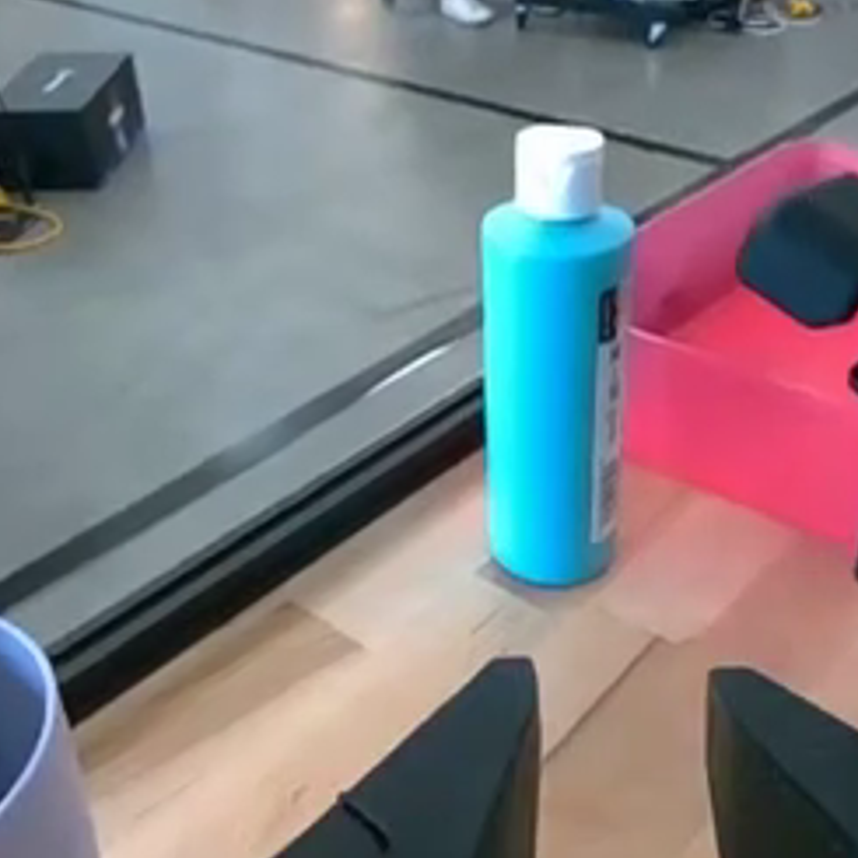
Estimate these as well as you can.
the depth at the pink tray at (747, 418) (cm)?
Approximately 43.9 cm.
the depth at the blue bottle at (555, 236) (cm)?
Approximately 35.3 cm.
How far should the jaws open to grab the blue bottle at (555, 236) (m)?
Probably around 0.046 m.
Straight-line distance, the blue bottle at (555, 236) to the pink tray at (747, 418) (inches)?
About 4.9 in, straight-line.
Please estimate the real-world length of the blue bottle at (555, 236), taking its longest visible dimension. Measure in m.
I make the blue bottle at (555, 236) about 0.165 m.
